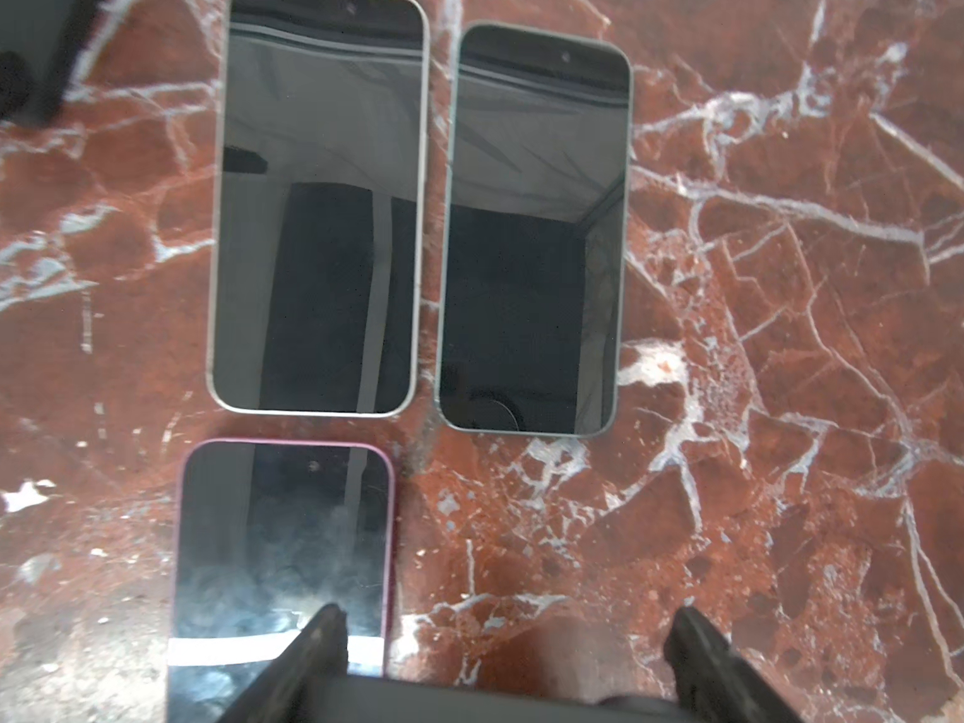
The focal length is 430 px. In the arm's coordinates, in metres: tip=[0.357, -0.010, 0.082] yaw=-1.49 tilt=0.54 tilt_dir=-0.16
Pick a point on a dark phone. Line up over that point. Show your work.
Dark phone: pixel (533, 266)
Where the gripper would land: (498, 626)
Gap right in the image ≈ 0.024 m
Gap up in the image ≈ 0.096 m
Image right, in the arm's axes = (cos(yaw), sin(yaw)) = (cos(-1.49), sin(-1.49)) = (0.081, -0.997)
Image up, in the arm's axes = (-sin(yaw), cos(yaw)) = (0.997, 0.081)
Move = gap right × image right + gap up × image up = 0.024 × (0.081, -0.997) + 0.096 × (0.997, 0.081) = (0.098, -0.016) m
Goal = tip + move = (0.357, -0.010) + (0.098, -0.016) = (0.455, -0.026) m
Length of the move = √(0.098² + (-0.016)²) = 0.099 m
Lined up before moving (within 0.02 m)? 0.099 ≥ 0.02, so no
